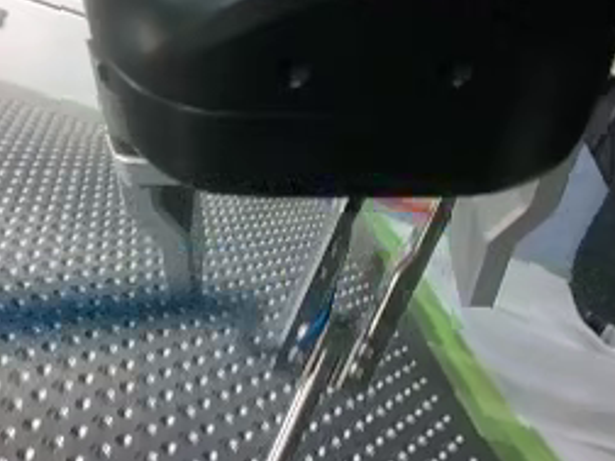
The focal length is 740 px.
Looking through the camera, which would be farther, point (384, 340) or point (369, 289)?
point (369, 289)

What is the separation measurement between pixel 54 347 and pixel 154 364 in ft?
0.172

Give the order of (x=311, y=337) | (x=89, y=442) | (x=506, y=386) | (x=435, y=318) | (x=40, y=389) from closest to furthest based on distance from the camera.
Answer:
(x=311, y=337) → (x=89, y=442) → (x=40, y=389) → (x=506, y=386) → (x=435, y=318)

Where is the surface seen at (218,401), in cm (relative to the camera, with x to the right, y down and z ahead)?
(-4.6, 8.8, 37.9)

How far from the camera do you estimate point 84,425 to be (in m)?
0.321

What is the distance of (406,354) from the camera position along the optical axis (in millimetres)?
524

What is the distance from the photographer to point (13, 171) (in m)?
0.558

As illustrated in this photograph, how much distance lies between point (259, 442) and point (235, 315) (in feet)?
0.425

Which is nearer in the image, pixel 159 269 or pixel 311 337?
pixel 311 337

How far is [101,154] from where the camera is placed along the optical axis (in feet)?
2.209

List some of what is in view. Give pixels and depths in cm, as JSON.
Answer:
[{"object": "forked clip", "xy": [318, 296], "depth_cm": 20.8}]

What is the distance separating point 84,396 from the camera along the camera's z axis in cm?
34.0

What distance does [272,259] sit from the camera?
1.950 feet

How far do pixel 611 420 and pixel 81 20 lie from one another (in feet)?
3.182

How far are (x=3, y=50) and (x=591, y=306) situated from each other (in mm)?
932

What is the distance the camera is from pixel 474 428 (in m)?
0.462

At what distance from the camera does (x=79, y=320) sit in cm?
39.9

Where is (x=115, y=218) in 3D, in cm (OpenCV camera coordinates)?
(-14.4, -0.9, 55.0)
